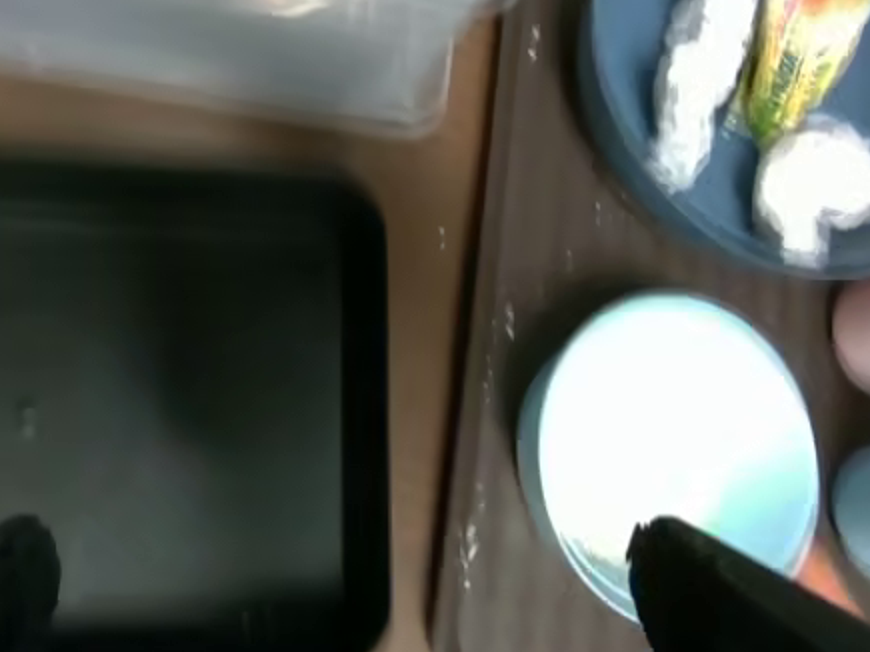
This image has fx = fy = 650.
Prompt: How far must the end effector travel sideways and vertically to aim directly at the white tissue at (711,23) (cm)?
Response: 17.2 cm right, then 6.5 cm up.

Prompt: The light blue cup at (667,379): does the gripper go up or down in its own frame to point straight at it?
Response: Down.

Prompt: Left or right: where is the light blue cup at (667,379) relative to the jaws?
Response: Right.

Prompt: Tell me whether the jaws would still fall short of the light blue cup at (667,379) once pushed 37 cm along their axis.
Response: Nope.

